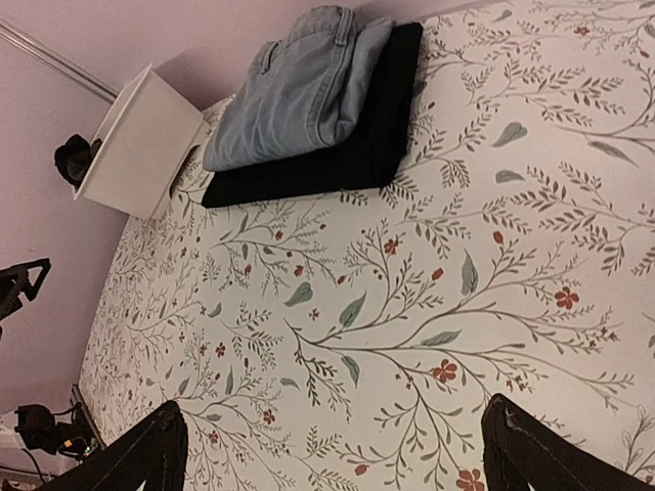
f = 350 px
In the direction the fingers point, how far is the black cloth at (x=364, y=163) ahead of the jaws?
Looks like 22.0 centimeters.
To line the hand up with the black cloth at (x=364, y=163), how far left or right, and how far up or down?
Just 2.9 centimeters right and 2.7 centimeters up.
